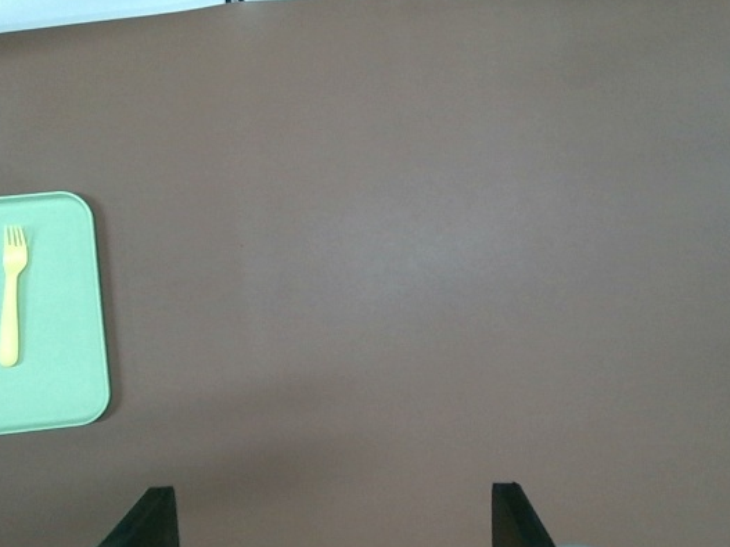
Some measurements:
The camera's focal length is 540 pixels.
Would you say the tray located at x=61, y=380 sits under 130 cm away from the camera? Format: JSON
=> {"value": true}
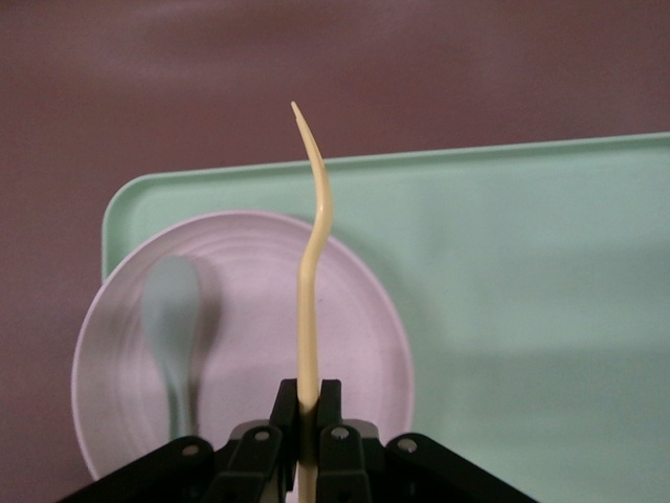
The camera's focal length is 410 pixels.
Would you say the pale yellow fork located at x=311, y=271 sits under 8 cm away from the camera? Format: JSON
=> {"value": false}
